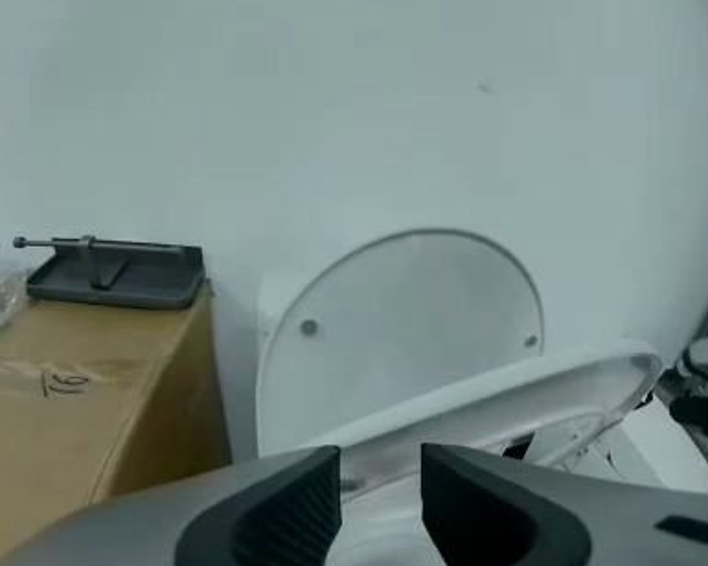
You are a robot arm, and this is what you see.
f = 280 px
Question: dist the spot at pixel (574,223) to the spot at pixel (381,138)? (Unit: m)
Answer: 0.475 m

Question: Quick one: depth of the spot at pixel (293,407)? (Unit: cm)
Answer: 26.2 cm

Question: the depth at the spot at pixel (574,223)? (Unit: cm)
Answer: 51.9 cm

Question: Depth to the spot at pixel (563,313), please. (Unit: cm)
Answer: 61.7 cm

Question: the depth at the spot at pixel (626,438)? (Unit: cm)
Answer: 43.2 cm

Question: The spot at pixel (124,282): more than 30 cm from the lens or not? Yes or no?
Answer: yes

